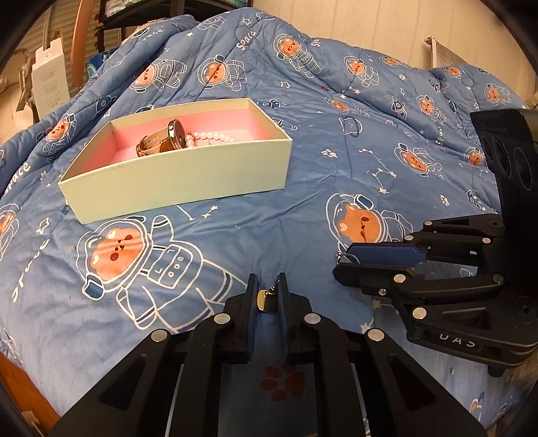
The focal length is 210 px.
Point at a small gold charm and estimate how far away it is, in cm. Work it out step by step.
Pixel: (265, 300)
Endpoints: (266, 289), (267, 313)
Size in the image = sqrt((267 - 266)**2 + (313 - 289)**2) = 24 px
True size ~ 1.3 cm
Depth = focal length * true size / size in the image = 210 * 1.3 / 24 = 11.4 cm
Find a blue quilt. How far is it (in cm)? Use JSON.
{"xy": [235, 235], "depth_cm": 14.3}
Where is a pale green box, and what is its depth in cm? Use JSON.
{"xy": [175, 181], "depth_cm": 14.4}
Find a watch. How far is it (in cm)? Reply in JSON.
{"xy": [168, 139], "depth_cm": 19.2}
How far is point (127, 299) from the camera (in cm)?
9.9
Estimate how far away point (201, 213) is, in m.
0.153
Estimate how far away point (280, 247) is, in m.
0.142
